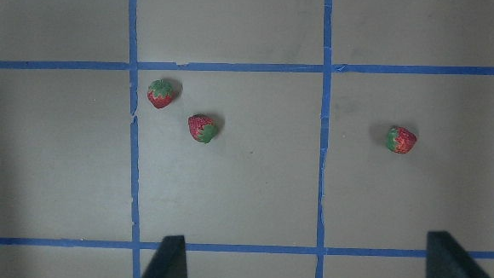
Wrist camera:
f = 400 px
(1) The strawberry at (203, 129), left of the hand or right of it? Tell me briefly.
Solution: Left, I think.
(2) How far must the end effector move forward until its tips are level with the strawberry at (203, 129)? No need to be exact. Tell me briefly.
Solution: Roughly 31 centimetres.
